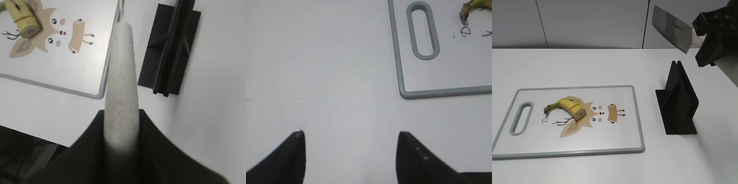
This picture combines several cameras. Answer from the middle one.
The forward offset of the board at (446, 91) from the gripper's fingertips along the gripper's axis is 21.2 centimetres.
To bring the tool in line with the board at (446, 91), nudge it right.
